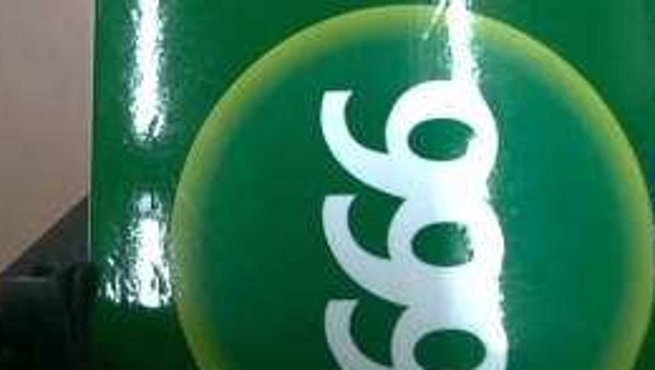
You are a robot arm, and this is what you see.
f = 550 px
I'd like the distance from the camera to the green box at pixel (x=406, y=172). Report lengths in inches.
2.6
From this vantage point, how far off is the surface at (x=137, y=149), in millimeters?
66
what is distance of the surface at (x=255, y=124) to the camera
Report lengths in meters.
0.065
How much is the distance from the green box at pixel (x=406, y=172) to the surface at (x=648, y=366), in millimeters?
37
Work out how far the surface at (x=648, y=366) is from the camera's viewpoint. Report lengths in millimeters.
66
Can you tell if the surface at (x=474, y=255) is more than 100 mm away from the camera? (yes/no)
no
